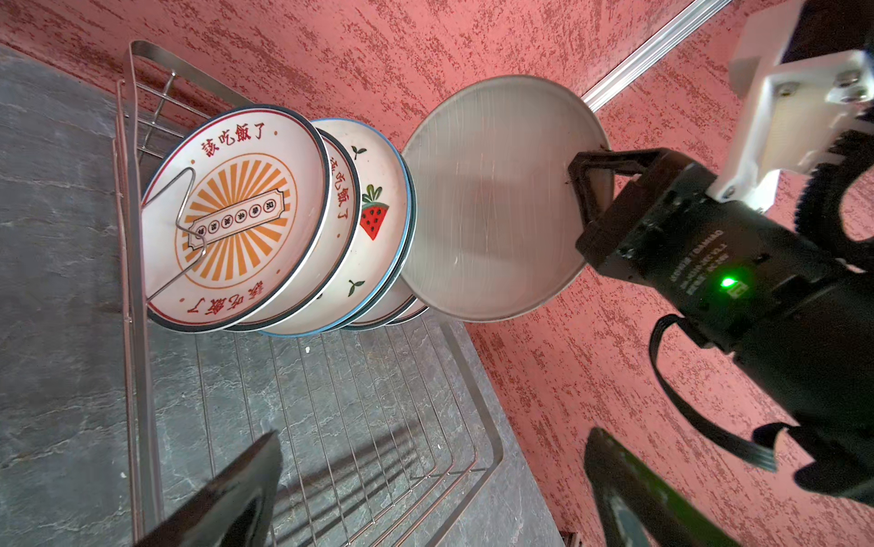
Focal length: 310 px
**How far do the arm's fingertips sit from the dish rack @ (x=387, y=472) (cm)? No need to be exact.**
About 31 cm

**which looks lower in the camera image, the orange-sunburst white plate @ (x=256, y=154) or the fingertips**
The fingertips

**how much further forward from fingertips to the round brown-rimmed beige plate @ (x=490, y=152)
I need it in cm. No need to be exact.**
About 24 cm

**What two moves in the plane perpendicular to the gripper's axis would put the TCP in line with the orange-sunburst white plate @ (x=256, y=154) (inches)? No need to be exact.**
Left by 6 in / up by 2 in

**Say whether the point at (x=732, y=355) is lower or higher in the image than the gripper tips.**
Higher

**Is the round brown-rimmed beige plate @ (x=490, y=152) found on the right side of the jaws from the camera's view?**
Yep

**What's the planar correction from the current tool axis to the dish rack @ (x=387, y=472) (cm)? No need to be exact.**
Left by 5 cm / down by 26 cm

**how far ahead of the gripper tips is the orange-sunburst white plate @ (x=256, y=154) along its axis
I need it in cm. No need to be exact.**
About 21 cm

